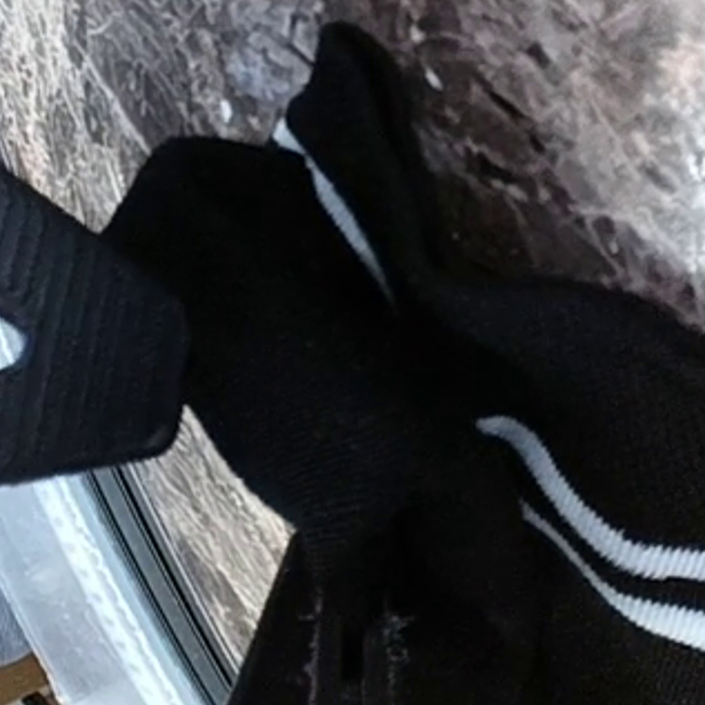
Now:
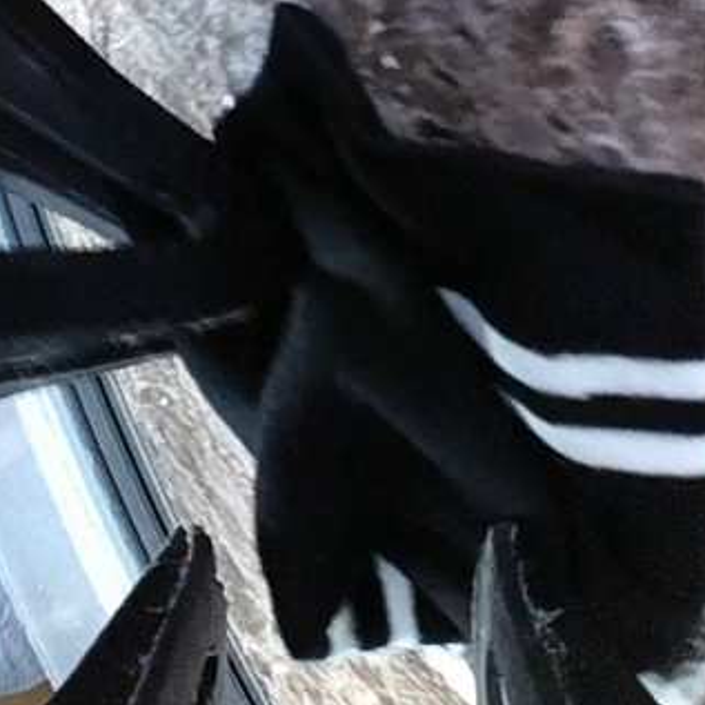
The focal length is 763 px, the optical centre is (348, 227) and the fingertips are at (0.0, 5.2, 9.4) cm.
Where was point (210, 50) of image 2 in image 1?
[203, 45]
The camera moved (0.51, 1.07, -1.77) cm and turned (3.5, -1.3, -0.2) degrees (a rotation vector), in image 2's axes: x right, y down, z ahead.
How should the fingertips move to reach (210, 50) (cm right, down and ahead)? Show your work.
In image 1: (203, 45)
Lens distortion: small
Without the rotation = (203, 45) rotated by (-3.5, 1.3, 0.2) degrees = (223, 94)
Disparity in y = 94 - 50 = 44 px
Pixels from centre = 94 - 227 = -133 px
Depth = (focal length × move down - pixels from centre × move ahead) / disparity = (763 × 1.07 - (-133) × (-1.77)) / 44 = (816.41 - 235.41) / 44 = 581 / 44 = 13.2 cm
Right of the camera ≈ -2.5 cm
Down from the camera ≈ -3.2 cm
From the fingertips = (right, down, depth) - fingertips = (-2.5, -3.2, 13.2) - (0.0, 5.2, 9.4) = (-2.5, -8.4, 3.8) cm
Is that point where the fingertips would close? no
